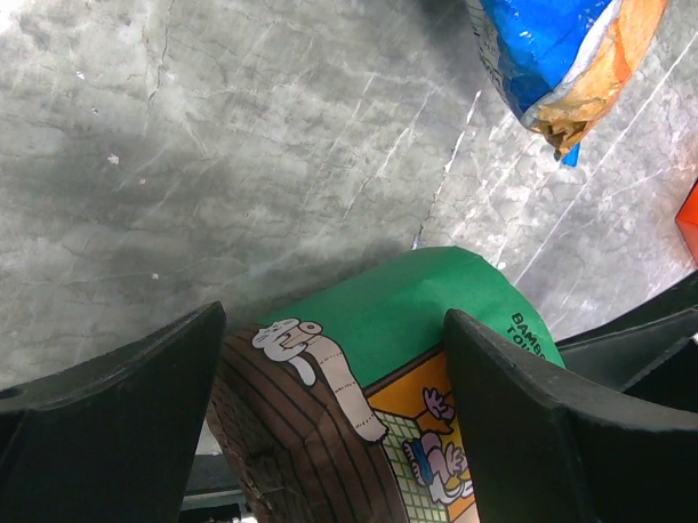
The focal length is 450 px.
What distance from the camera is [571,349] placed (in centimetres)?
21.8

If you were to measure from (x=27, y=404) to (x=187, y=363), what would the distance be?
0.169 ft

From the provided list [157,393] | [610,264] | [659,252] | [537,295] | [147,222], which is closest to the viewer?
[157,393]

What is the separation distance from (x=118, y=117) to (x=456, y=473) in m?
0.15

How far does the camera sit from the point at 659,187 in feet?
1.31

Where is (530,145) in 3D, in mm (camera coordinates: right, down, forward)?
(110, -70, 270)

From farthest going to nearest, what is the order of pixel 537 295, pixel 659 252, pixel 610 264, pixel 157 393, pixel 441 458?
pixel 659 252
pixel 610 264
pixel 537 295
pixel 441 458
pixel 157 393

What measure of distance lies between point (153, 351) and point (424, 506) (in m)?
0.09

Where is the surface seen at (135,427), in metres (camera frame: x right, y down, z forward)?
(-0.043, 0.034, 0.090)

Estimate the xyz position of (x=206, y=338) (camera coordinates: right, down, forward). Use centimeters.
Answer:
(-4.2, 2.3, 13.2)

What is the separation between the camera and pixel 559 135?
0.549 ft

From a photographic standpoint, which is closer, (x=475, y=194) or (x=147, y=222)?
(x=147, y=222)

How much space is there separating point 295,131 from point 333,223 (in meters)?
0.04

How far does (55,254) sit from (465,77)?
19.4 centimetres

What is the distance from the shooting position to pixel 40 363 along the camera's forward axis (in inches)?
6.07

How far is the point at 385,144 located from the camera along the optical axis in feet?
0.68

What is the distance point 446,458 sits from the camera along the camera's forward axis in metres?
0.13

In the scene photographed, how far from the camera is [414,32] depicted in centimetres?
19.6

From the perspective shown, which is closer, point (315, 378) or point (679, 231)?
point (315, 378)

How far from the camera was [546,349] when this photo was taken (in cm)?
16.2

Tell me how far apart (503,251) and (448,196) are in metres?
0.07

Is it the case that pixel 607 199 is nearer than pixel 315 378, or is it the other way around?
pixel 315 378

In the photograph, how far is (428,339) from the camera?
0.15 metres
